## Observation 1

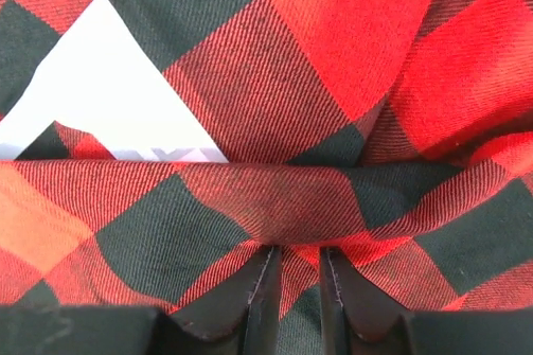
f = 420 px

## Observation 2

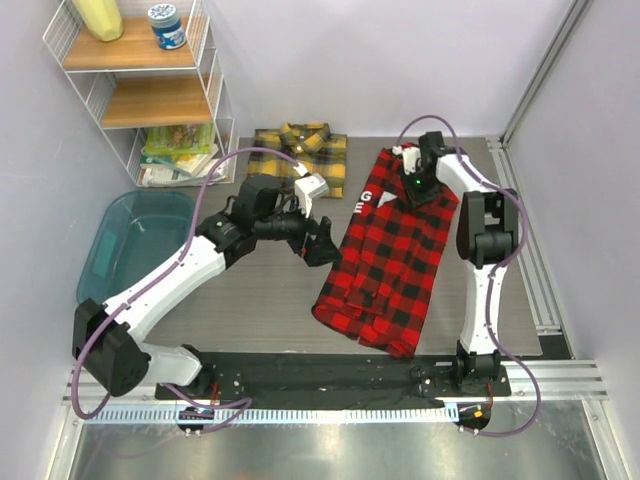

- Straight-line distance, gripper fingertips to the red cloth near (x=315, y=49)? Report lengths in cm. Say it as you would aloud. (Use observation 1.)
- seven centimetres
